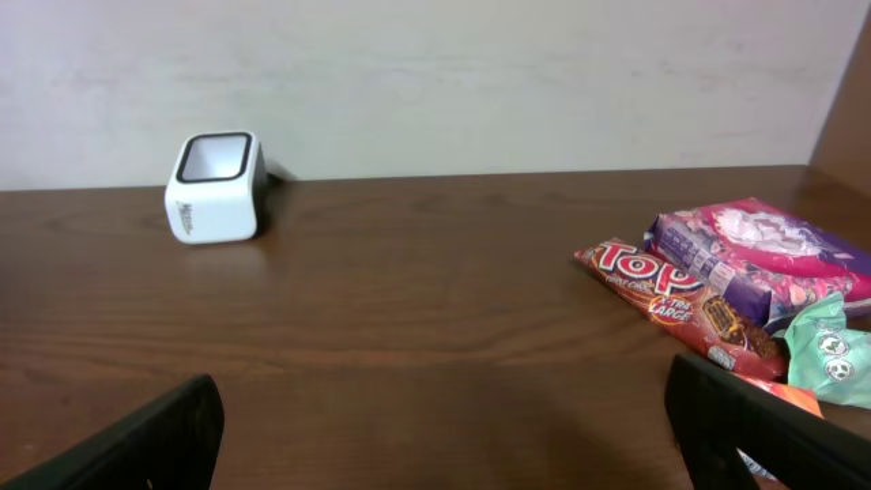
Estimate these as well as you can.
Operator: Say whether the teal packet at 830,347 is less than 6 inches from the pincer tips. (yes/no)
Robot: No
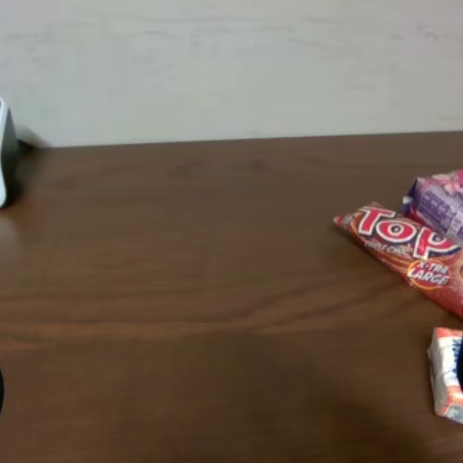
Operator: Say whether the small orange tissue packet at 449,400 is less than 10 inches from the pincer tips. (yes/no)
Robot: Yes
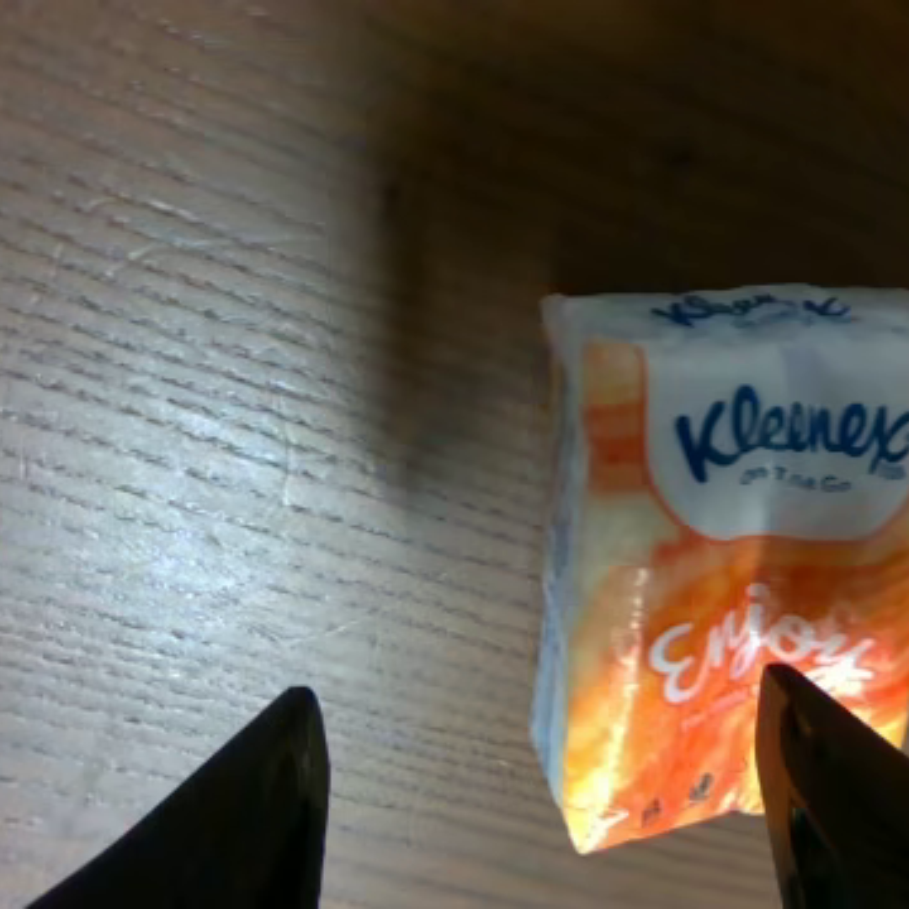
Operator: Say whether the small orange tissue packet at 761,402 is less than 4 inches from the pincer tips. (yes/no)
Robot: Yes
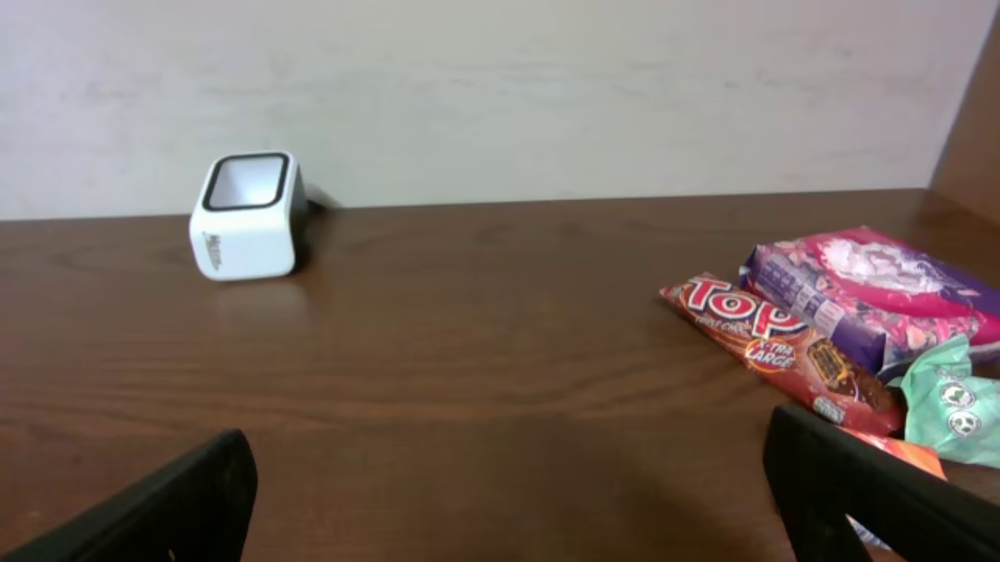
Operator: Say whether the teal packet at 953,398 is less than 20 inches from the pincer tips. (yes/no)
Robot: Yes
